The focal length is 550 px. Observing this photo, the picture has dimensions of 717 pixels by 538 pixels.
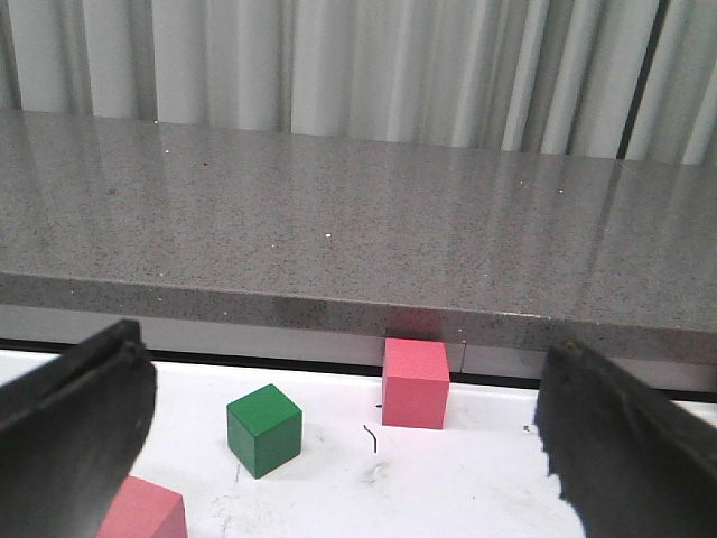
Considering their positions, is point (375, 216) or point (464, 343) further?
point (375, 216)

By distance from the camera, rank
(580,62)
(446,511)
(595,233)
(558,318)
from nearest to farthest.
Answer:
1. (446,511)
2. (558,318)
3. (595,233)
4. (580,62)

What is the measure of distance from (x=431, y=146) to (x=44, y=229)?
2.345 feet

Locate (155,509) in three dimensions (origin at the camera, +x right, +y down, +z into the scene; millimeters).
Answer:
(-136, 177, 370)

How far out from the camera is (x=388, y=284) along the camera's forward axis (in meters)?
0.592

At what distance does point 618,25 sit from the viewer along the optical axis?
103.0 cm

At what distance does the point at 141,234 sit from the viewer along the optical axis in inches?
26.06

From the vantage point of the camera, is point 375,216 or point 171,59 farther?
point 171,59

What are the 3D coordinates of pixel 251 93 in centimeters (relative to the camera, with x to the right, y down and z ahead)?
(-21.6, -30.1, 110.3)

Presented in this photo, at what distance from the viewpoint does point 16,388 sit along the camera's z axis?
70 mm

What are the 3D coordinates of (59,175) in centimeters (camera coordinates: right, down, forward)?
(-44.5, -10.2, 82.3)

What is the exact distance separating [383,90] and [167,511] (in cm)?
88.8

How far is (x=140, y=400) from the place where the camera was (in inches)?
3.58

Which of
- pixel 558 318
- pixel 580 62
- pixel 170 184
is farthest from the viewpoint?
pixel 580 62

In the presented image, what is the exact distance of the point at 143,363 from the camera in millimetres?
90

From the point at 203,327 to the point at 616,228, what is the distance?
1.881 feet

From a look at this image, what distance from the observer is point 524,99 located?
3.564 ft

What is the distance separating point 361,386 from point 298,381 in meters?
0.067

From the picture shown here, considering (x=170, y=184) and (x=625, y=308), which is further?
(x=170, y=184)

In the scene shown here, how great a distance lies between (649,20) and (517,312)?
2.497ft

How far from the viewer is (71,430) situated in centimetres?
7.5

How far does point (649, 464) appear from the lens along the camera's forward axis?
7.3 cm

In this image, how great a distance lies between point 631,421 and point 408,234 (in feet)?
2.092
